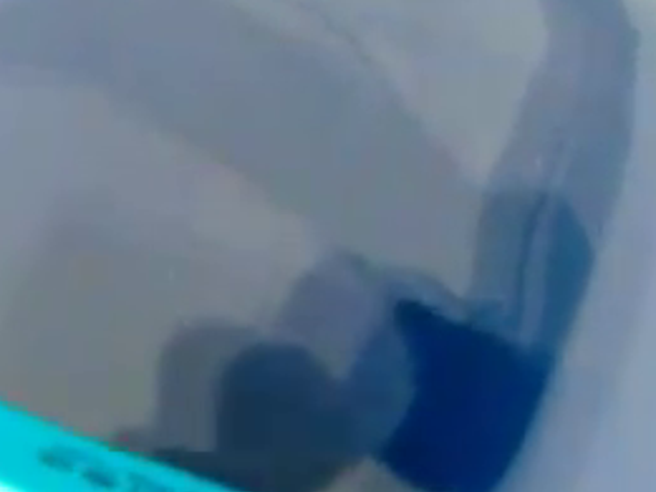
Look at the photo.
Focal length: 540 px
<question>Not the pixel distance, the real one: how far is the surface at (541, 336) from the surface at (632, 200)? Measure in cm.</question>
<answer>15.3 cm</answer>
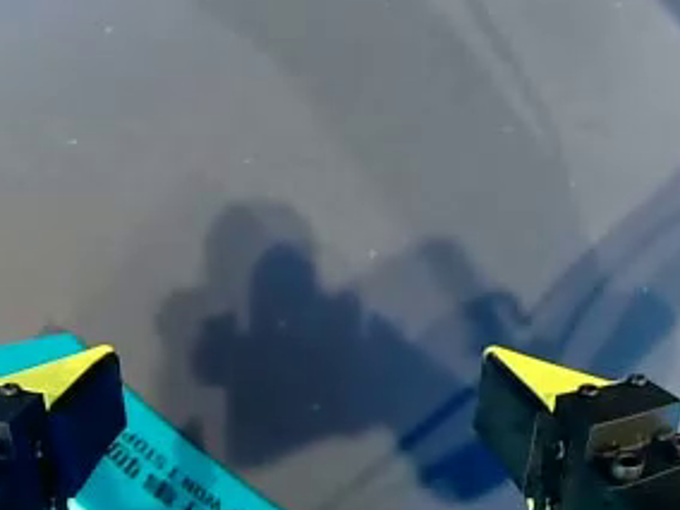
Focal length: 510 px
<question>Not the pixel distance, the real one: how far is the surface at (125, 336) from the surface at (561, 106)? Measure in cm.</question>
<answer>35.1 cm</answer>
